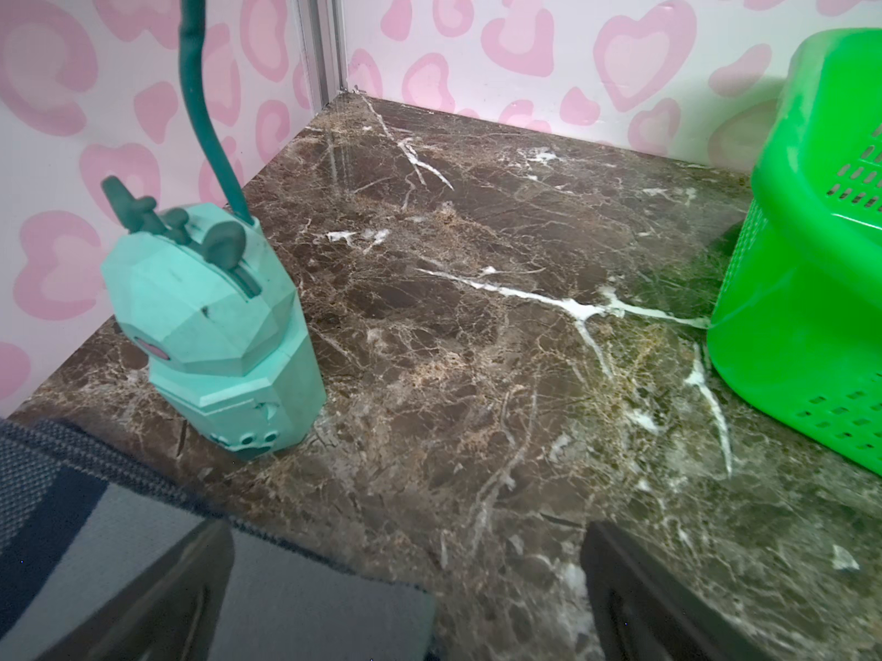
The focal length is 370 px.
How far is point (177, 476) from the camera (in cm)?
16.5
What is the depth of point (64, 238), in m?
0.237
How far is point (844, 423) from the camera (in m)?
0.156
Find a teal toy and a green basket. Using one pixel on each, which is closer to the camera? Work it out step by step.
Teal toy: pixel (203, 292), depth ≈ 10.8 cm
Green basket: pixel (827, 336), depth ≈ 14.0 cm
Compare the depths: 10.8 < 14.0
Closer: teal toy
